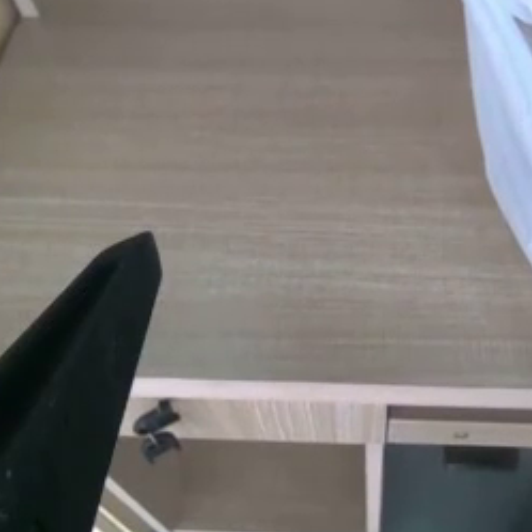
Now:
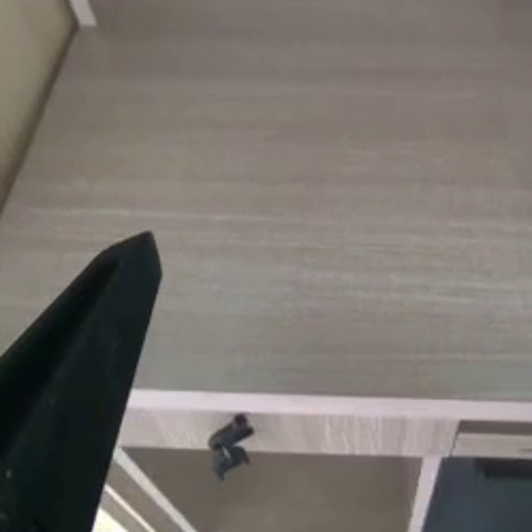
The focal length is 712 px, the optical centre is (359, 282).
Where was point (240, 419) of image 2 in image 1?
[164, 405]
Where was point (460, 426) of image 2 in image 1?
[389, 411]
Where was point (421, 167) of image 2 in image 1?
[353, 155]
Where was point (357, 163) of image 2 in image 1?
[289, 151]
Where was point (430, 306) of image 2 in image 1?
[352, 292]
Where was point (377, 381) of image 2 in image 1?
[294, 365]
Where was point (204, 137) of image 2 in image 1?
[138, 126]
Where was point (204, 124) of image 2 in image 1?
[139, 114]
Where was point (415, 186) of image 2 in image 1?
[345, 174]
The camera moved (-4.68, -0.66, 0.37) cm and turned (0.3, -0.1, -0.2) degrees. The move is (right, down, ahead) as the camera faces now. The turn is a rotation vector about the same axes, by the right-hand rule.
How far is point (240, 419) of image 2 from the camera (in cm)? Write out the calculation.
Match in image 1: (164, 405)
Lens distortion: small
Without the rotation = (164, 405) rotated by (-0.3, 0.1, 0.2) degrees = (165, 408)
Parallax in x = 165 − 240 = -75 px
Pixels from centre = 165 − 359 = -194 px
Depth = (focal length × move right − pixels from centre × move ahead) ÷ parallax = (712 × (-4.68) − (-194) × 0.37) ÷ (-75) = (-3332.16 − (-71.78)) ÷ (-75) = -3260.38 ÷ (-75) = 43.5 cm
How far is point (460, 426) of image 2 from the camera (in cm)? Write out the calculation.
Match in image 1: (389, 411)
Lens distortion: small
Without the rotation = (389, 411) rotated by (-0.3, 0.1, 0.2) degrees = (390, 415)
Parallax in x = 390 − 460 = -70 px
Pixels from centre = 390 − 359 = 31 px
Depth = (focal length × move right − pixels from centre × move ahead) ÷ parallax = (712 × (-4.68) − 31 × 0.37) ÷ (-70) = (-3332.16 − 11.47) ÷ (-70) = -3343.63 ÷ (-70) = 47.8 cm
